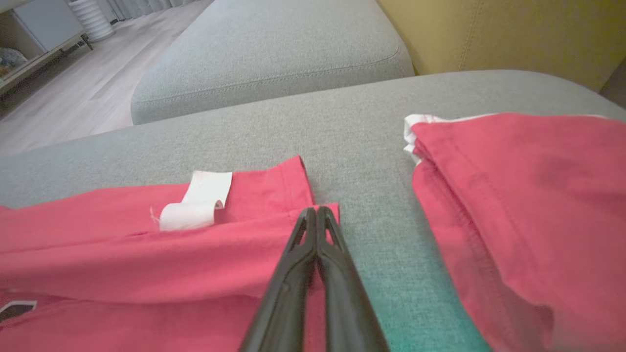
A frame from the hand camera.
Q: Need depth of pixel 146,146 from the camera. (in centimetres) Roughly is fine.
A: 24
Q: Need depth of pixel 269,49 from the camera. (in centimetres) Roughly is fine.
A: 42
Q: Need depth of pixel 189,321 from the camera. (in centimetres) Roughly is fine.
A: 11
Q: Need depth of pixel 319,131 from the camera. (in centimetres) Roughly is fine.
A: 21
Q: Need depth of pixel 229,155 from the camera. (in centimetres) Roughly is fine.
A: 21
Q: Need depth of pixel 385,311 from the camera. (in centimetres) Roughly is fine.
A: 12
